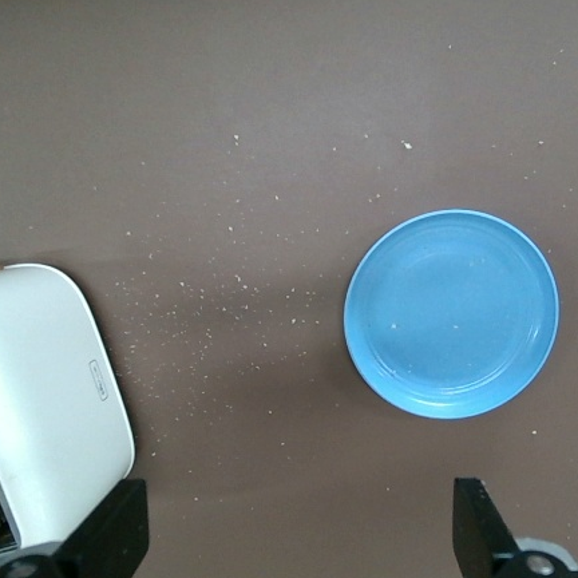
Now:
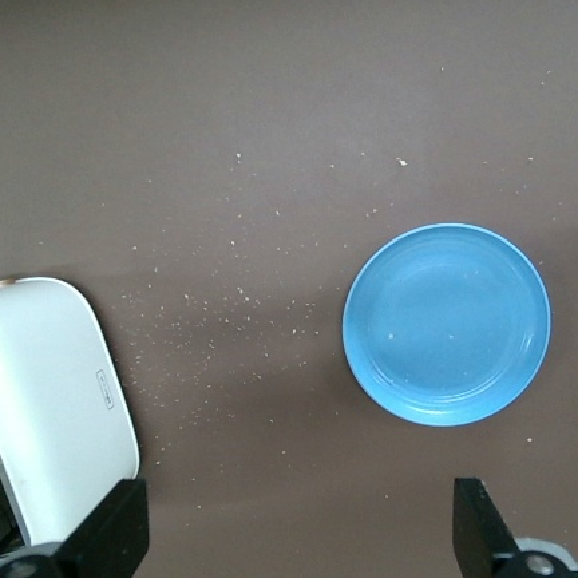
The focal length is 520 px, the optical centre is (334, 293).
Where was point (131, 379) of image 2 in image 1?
[126, 369]
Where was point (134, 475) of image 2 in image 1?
[129, 469]
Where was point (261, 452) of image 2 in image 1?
[259, 444]
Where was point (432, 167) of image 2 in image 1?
[438, 151]
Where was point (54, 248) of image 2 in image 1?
[44, 233]
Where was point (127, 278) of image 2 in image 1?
[121, 265]
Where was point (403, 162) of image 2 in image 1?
[408, 145]
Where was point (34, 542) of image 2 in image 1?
[26, 539]
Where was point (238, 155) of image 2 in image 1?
[236, 137]
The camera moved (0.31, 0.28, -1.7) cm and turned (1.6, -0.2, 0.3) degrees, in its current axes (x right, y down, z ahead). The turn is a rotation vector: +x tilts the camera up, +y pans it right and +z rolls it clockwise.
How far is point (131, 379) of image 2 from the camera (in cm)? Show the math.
Same point in image 1: (126, 369)
Lens distortion: small
With the camera's turn undone = (126, 369) rotated by (-1.6, 0.2, -0.3) degrees = (128, 385)
Shift in y = 385 - 379 = 6 px, too small to triangulate
Depth by eye: about 51.9 cm
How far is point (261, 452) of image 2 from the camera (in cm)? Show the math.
Same point in image 1: (259, 444)
Lens distortion: small
With the camera's turn undone = (259, 444) rotated by (-1.6, 0.2, -0.3) degrees = (261, 460)
Shift in y = 460 - 452 = 8 px, too small to triangulate
Depth by eye: about 53.5 cm
